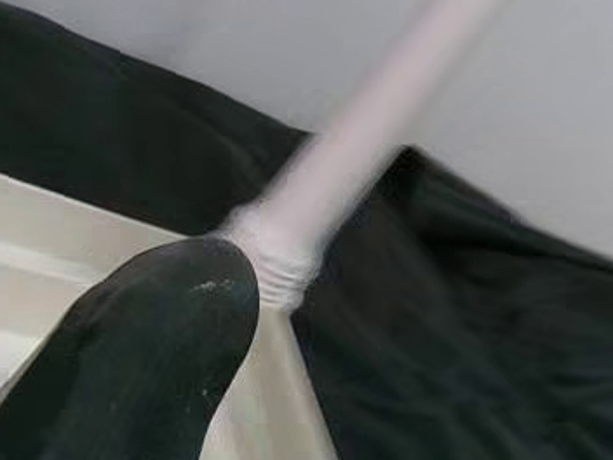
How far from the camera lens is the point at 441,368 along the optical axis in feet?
1.605

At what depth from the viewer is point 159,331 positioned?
0.249 feet

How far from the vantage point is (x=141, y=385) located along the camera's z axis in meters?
0.070

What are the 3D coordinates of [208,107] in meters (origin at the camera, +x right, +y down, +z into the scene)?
(-0.075, -0.096, 0.572)

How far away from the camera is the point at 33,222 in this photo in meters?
0.310

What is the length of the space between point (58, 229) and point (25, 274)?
26 mm

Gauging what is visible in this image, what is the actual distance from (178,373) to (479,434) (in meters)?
0.415

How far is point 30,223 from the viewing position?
30.9cm

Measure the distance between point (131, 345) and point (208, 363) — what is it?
0.015 meters

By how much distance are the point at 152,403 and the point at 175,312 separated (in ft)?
0.039

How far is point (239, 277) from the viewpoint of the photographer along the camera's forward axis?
9.5 cm

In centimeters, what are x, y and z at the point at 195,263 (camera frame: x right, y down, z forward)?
(-1.3, 0.4, 9.0)

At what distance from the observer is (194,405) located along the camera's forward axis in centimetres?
8.2

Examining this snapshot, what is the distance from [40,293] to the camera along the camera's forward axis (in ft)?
0.966

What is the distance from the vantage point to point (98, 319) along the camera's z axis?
7.4 centimetres

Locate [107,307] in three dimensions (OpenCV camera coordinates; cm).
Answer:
(-2.0, 0.8, 7.6)
